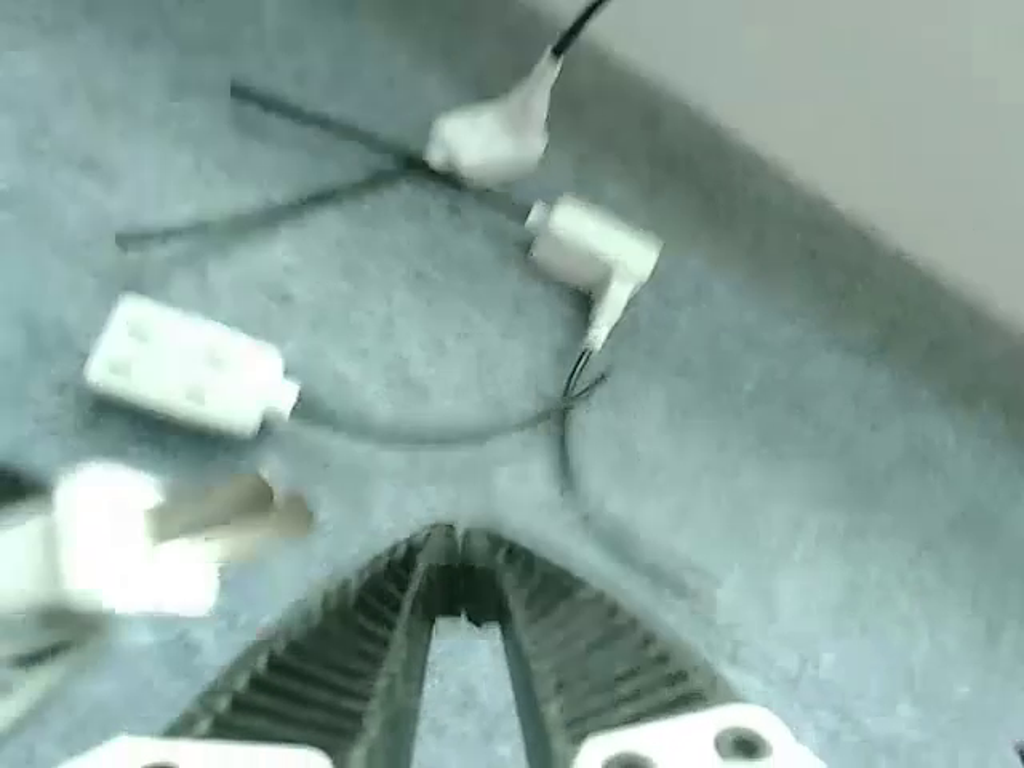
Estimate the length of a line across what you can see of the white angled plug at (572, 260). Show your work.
Actual size ≈ 5.2 cm
Edges: (527, 229), (630, 300)
Apparent size = √((630 - 527)² + (300 - 229)²) = 125 px
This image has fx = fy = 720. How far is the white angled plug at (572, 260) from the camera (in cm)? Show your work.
Depth = focal length · actual size / apparent size = 720 · 5.2 / 125 = 30.0 cm
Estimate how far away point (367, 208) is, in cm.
27.4
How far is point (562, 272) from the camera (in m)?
0.296
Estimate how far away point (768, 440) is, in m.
0.300
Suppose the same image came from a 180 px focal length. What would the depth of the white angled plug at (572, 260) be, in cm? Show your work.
Depth = focal length · actual size / apparent size = 180 · 5.2 / 125 = 7.5 cm
